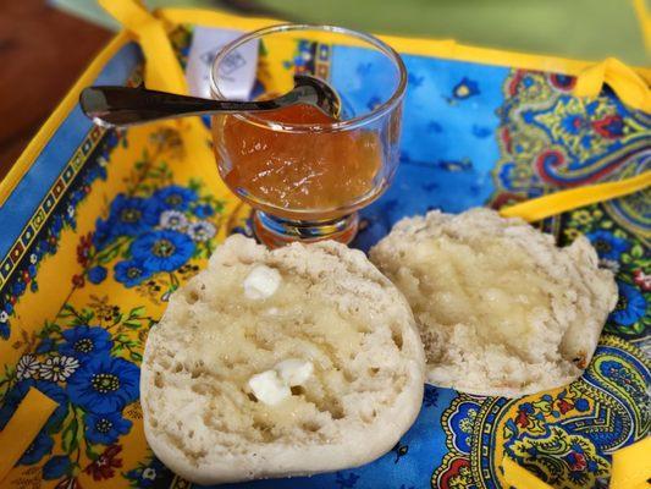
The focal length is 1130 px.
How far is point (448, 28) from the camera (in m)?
0.651
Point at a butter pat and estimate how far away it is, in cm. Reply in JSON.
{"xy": [269, 388], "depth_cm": 37.4}
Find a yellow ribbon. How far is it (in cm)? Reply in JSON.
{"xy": [575, 198], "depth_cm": 47.5}
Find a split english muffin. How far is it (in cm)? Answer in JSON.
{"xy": [280, 366], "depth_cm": 38.1}
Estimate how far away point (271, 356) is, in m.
0.387
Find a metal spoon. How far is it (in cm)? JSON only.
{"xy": [182, 106], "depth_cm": 39.5}
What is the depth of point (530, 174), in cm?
49.7
